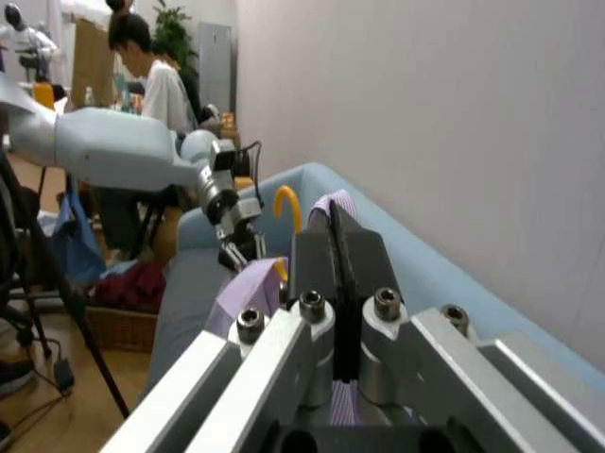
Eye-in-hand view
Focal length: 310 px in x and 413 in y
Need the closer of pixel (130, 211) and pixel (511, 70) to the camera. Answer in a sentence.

Of pixel (130, 211) and pixel (511, 70), the one in front from the camera's view is pixel (511, 70).

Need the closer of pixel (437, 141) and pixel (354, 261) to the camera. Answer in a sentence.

Of pixel (437, 141) and pixel (354, 261), the one in front from the camera's view is pixel (354, 261).

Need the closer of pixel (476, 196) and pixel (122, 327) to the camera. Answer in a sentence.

Of pixel (476, 196) and pixel (122, 327), the one in front from the camera's view is pixel (476, 196).

